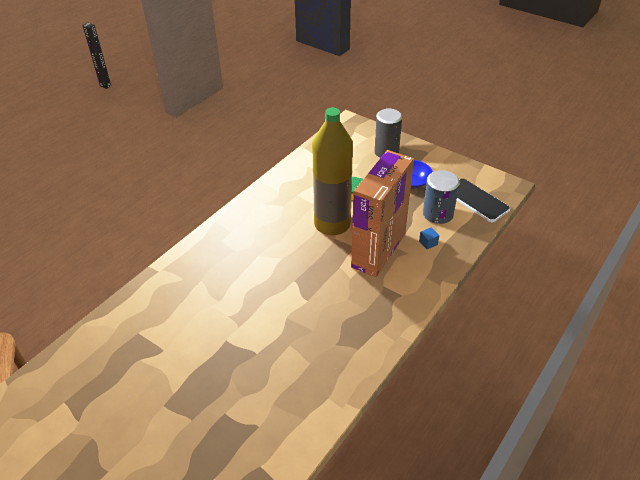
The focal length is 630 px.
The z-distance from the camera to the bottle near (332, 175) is 136cm.
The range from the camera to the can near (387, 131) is 162cm.
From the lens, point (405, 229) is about 147cm away.
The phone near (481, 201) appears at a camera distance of 155cm.
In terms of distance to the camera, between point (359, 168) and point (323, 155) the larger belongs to point (359, 168).
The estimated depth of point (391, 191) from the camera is 127cm.
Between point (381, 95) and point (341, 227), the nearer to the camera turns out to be point (341, 227).
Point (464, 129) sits 335cm from the camera.
